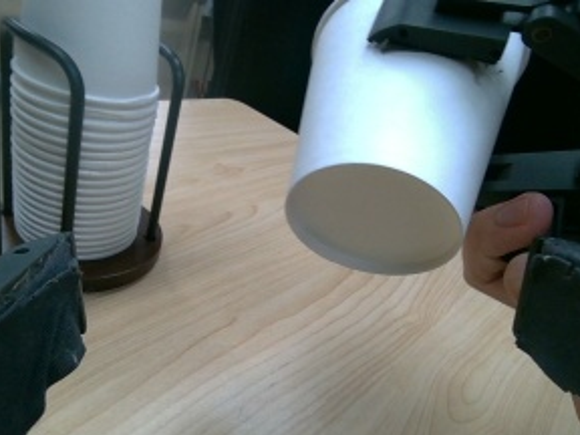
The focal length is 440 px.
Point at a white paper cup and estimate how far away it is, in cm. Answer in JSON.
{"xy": [403, 107], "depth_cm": 12.2}
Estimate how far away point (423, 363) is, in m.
0.287
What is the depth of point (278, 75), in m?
1.449
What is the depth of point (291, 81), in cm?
142.0
